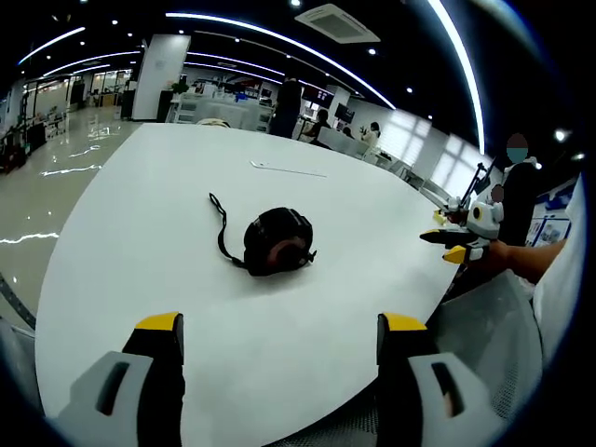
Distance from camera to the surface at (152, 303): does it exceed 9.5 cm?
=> yes
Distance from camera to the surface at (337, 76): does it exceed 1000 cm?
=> no
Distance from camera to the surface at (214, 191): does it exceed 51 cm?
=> no
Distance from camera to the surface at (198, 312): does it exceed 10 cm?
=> yes
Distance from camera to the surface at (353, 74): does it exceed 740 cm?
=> no
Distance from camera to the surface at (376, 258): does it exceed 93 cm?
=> no
